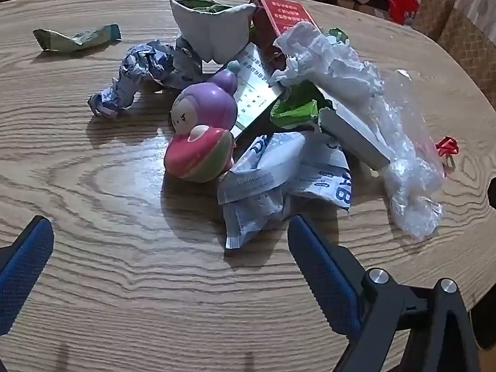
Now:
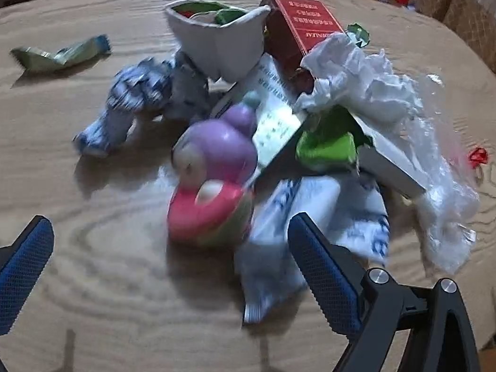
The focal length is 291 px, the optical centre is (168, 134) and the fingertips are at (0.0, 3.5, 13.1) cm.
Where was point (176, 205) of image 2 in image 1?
[171, 148]
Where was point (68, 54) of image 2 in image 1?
[84, 38]
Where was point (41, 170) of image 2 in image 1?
[56, 127]
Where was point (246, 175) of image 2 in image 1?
[228, 123]
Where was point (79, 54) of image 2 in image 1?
[94, 39]
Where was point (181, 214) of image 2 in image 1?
[175, 152]
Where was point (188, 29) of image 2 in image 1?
[187, 16]
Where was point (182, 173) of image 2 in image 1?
[177, 124]
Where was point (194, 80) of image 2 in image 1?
[190, 60]
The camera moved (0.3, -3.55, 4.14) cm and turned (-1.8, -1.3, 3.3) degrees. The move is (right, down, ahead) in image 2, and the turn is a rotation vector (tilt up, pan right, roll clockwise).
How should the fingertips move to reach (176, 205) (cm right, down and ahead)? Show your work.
In image 1: (171, 148)
Lens distortion: small
With the camera's turn undone = (171, 148) rotated by (1.8, 1.3, -3.3) degrees = (178, 138)
Shift in y = 138 − 205 = -67 px
Pixels from centre = 138 − 134 = 4 px
Depth = (focal length × move down − pixels from centre × move ahead) / shift = (291 × (-3.55) − 4 × 4.14) / (-67) = (-1033.05 − 16.56) / (-67) = -1049.61 / (-67) = 15.7 cm
Right of the camera = (x − centre x) × depth / focal length = (176 − 168) × 15.7 / 291 = 0.4 cm
Down from the camera = (y − centre y) × depth / focal length = (205 − 134) × 15.7 / 291 = 3.8 cm
Offset = (right, down, depth) − fingertips = (0.4, 3.8, 15.7) − (0.0, 3.5, 13.1) = (0.4, 0.3, 2.6) cm
If I closed now, would that point be between the fingertips? no
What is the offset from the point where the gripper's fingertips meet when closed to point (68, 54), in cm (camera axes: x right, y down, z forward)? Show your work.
In image 1: (84, 38)
Lens distortion: too large to triangulate
Depth by eye ≈ 26.6 cm
Right of the camera ≈ -9.8 cm
Down from the camera ≈ -7.8 cm
Offset = (right, down, depth) − fingertips = (-9.8, -7.8, 26.6) − (0.0, 3.5, 13.1) = (-9.8, -11.3, 13.5) cm
If I closed now, would that point be between the fingertips? no
